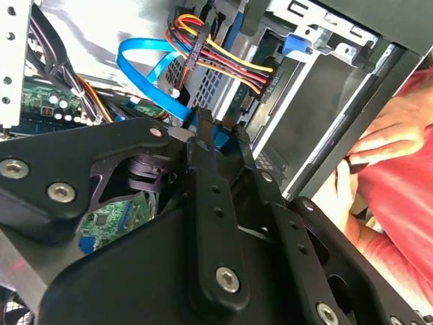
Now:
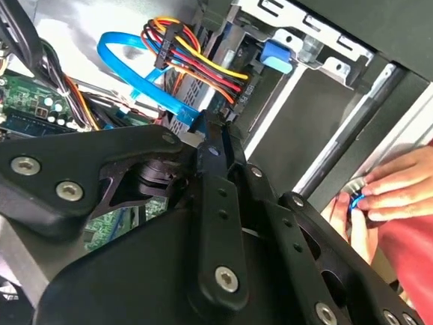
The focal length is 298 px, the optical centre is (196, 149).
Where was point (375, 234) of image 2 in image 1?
[355, 177]
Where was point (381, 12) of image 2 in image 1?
[389, 3]
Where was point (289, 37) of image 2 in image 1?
[308, 30]
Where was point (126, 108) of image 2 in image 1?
[136, 99]
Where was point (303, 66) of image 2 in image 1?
[317, 52]
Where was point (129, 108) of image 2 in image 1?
[139, 99]
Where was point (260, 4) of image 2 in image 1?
[289, 8]
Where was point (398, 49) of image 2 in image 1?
[400, 32]
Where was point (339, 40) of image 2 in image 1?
[351, 30]
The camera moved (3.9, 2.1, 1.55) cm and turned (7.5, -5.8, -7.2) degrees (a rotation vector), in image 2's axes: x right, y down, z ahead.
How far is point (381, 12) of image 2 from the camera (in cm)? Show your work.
Same point in image 1: (389, 3)
Lens distortion: small
Corrected for the turn = (389, 3) rotated by (-7.5, 5.8, 7.2) degrees = (439, 67)
Disparity in x = 439 - 381 = 58 px
Pixels from centre = 439 - 196 = 243 px
Depth = (focal length * move right - pixels from centre * move ahead) / disparity = (298 * 3.9 - 243 * 1.55) / 58 = (1162.2 - 376.65) / 58 = 785.55 / 58 = 13.5 cm
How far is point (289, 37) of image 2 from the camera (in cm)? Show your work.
Same point in image 1: (308, 30)
Lens distortion: small
Corrected for the turn = (308, 30) rotated by (-7.5, 5.8, 7.2) degrees = (350, 85)
Disparity in x = 350 - 289 = 61 px
Pixels from centre = 350 - 196 = 154 px
Depth = (focal length * move right - pixels from centre * move ahead) / disparity = (298 * 3.9 - 154 * 1.55) / 61 = (1162.2 - 238.7) / 61 = 923.5 / 61 = 15.1 cm
